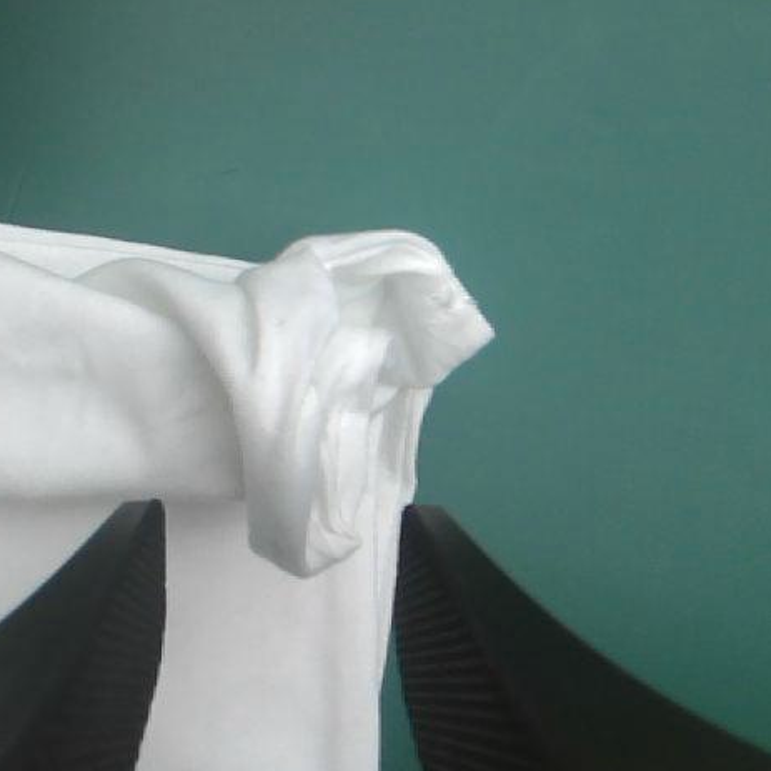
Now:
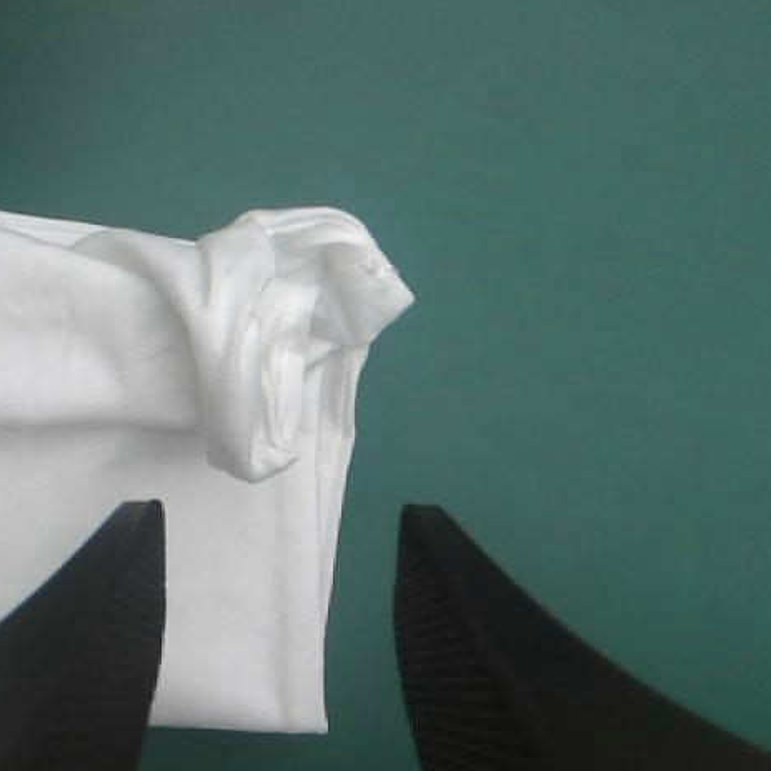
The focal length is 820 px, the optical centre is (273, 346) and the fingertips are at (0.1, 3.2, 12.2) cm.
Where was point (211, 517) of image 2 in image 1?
[250, 592]
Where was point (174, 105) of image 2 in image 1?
[204, 97]
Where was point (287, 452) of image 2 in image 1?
[346, 537]
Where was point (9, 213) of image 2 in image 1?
[8, 227]
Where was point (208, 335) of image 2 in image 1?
[257, 410]
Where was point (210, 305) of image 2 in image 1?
[259, 372]
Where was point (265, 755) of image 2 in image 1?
out of view
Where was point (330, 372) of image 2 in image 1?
[390, 416]
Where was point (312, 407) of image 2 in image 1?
[368, 457]
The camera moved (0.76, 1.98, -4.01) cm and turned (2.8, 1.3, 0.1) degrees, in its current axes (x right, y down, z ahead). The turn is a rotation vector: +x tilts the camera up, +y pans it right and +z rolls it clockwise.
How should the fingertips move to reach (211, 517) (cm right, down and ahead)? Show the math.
Same point in image 1: (250, 592)
Lens distortion: small
Corrected for the turn = (250, 592) rotated by (-2.8, -1.3, -0.1) degrees = (231, 637)
Disparity in y = 637 - 517 = 120 px
Pixels from centre = 637 - 346 = 291 px
Depth = (focal length × move down - pixels from centre × move ahead) / disparity = (820 × 1.98 - 291 × (-4.01)) / 120 = (1623.6 - (-1166.91)) / 120 = 2790.51 / 120 = 23.3 cm
Right of the camera = (x - centre x) × depth / focal length = (211 - 273) × 23.3 / 820 = -1.8 cm
Down from the camera = (y - centre y) × depth / focal length = (517 - 346) × 23.3 / 820 = 4.9 cm
From the fingertips = (right, down, depth) - fingertips = (-1.8, 4.9, 23.3) - (0.1, 3.2, 12.2) = (-1.9, 1.7, 11.1) cm
Between the fingers? no
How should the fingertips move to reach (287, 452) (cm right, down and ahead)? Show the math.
Same point in image 1: (346, 537)
Lens distortion: small
Corrected for the turn = (346, 537) rotated by (-2.8, -1.3, -0.1) degrees = (328, 579)
Disparity in y = 579 - 452 = 127 px
Pixels from centre = 579 - 346 = 233 px
Depth = (focal length × move down - pixels from centre × move ahead) / disparity = (820 × 1.98 - 233 × (-4.01)) / 127 = (1623.6 - (-934.33)) / 127 = 2557.93 / 127 = 20.1 cm
Right of the camera = (x - centre x) × depth / focal length = (287 - 273) × 20.1 / 820 = 0.3 cm
Down from the camera = (y - centre y) × depth / focal length = (452 - 346) × 20.1 / 820 = 2.6 cm
From the fingertips = (right, down, depth) - fingertips = (0.3, 2.6, 20.1) - (0.1, 3.2, 12.2) = (0.2, -0.6, 7.9) cm
Between the fingers? no
